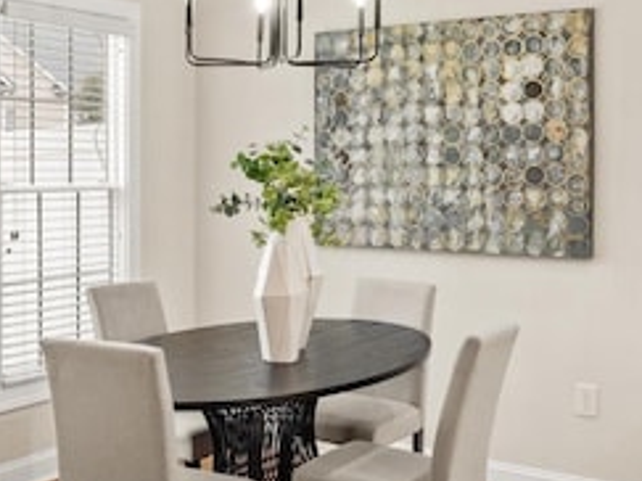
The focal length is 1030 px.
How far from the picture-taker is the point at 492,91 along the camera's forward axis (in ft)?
14.0

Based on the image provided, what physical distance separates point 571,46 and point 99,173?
206 centimetres

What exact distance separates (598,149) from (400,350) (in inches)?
51.6

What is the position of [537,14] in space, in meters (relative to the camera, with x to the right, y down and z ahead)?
(0.85, -0.90, 4.19)

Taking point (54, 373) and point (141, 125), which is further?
point (141, 125)

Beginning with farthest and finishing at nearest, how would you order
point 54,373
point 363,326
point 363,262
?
point 363,262 → point 363,326 → point 54,373

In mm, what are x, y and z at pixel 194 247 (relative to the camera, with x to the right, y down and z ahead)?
(-635, 31, 5098)

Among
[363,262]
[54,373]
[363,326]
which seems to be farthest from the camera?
[363,262]

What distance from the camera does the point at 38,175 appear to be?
13.8 feet

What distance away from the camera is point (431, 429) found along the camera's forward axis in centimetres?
462

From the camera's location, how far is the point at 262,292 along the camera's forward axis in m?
3.16

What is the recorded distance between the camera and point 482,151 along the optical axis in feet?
14.2

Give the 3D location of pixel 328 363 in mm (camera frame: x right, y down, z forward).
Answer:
(16, 370, 3192)

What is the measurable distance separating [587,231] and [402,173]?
0.79m

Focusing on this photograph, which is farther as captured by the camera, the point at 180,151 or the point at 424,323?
the point at 180,151

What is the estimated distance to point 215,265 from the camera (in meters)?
5.06

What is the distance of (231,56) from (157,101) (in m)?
0.42

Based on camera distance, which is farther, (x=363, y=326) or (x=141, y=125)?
(x=141, y=125)

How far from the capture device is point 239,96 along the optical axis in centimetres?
495

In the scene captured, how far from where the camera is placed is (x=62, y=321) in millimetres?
4400

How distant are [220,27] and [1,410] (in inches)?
82.8

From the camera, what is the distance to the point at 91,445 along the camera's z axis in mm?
2613

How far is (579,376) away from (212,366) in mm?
1777
